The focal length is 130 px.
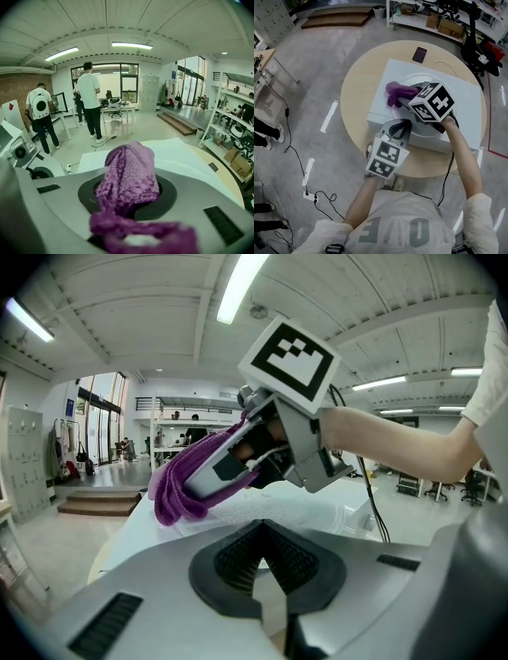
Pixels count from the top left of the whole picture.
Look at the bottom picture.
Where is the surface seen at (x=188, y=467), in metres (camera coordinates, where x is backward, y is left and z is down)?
(-0.128, 0.069, 0.010)

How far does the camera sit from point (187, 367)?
2155 millimetres

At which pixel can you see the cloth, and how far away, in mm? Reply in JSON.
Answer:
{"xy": [180, 482], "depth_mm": 128}

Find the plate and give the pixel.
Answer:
(269, 510)

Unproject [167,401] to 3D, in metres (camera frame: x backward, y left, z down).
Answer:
(-1.946, 1.539, -0.983)

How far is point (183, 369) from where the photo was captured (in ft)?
7.063

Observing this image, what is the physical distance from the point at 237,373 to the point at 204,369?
2.362 ft

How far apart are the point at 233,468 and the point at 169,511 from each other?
0.310ft

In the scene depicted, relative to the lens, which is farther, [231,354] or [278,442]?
[231,354]

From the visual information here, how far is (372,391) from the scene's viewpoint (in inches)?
111.68

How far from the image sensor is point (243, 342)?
72.18 inches

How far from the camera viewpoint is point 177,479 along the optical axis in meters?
0.127

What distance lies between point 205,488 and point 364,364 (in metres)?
3.531

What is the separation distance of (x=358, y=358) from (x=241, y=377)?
251.7 cm

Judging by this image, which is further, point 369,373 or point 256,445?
point 369,373

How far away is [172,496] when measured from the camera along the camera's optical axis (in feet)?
0.411

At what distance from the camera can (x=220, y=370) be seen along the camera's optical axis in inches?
95.17

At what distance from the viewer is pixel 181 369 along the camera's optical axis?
2156 millimetres

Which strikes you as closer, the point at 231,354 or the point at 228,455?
the point at 228,455
